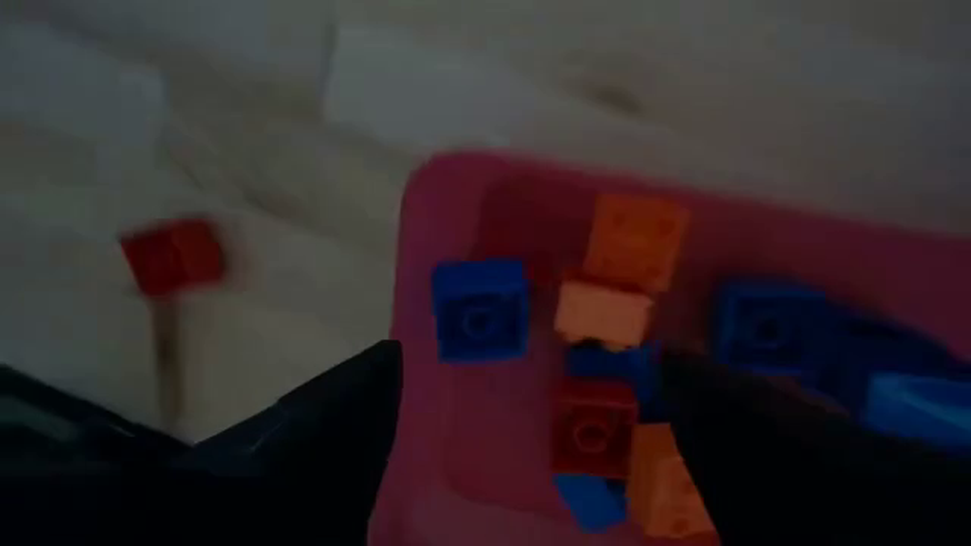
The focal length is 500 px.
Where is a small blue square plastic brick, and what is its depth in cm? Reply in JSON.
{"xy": [480, 296], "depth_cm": 17.0}
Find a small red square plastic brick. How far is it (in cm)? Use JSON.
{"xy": [173, 252], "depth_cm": 22.0}
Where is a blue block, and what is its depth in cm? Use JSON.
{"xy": [592, 493], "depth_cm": 19.6}
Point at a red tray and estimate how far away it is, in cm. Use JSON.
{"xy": [493, 205], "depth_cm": 20.8}
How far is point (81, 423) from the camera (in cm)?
27.5
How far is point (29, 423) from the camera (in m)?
0.283
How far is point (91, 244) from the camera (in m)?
0.256
